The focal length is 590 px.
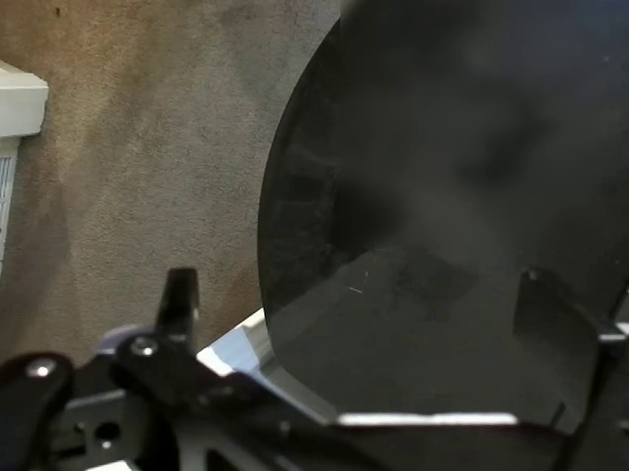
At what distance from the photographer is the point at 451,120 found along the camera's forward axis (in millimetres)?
475

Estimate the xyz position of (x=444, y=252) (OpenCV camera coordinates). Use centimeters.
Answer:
(10.7, 1.4, 50.8)

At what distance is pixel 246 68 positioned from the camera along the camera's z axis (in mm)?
1142

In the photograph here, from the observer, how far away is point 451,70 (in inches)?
18.25

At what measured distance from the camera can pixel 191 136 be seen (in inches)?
47.96

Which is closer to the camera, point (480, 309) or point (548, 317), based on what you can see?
point (548, 317)

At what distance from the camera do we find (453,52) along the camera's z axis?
45.9cm

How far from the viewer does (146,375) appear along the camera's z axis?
0.342 feet

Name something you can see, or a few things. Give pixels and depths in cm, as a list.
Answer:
- glossy lid (497, 156): 47.0 cm

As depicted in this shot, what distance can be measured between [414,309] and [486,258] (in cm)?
7.7

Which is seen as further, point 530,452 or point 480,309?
point 480,309

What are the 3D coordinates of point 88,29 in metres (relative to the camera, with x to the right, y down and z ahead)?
(-0.495, -0.453, 1.253)

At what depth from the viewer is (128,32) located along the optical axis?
1220 mm

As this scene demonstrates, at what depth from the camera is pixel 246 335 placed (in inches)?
27.30

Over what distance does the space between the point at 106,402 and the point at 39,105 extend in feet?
4.572

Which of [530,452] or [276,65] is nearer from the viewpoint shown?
[530,452]

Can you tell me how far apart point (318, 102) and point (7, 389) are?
441mm

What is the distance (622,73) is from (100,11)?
111.0 cm
